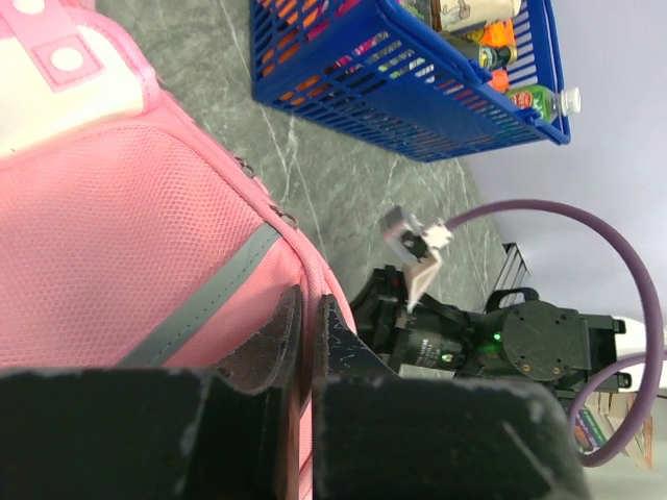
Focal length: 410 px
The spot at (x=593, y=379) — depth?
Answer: Its depth is about 13.3 inches.
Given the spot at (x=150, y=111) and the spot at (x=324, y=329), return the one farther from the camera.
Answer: The spot at (x=150, y=111) is more distant.
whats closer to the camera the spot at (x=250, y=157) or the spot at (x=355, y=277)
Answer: The spot at (x=250, y=157) is closest.
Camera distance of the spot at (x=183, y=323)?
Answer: About 5.9 inches.
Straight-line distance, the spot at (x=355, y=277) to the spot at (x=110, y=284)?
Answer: I'd say 14.9 inches.
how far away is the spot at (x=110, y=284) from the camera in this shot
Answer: It's about 6.0 inches away.
